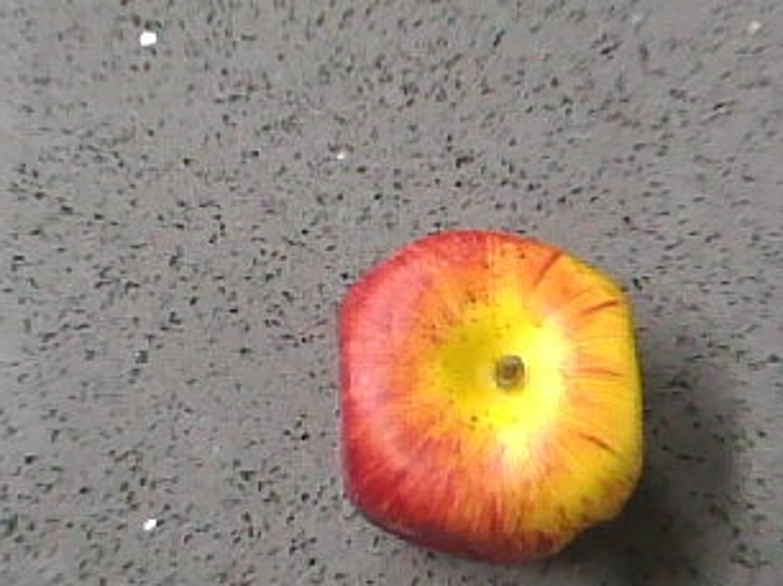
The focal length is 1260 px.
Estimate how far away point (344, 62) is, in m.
0.341
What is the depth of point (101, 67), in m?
0.337
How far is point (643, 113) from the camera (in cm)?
33.9
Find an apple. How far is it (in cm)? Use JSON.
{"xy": [490, 367], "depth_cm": 25.0}
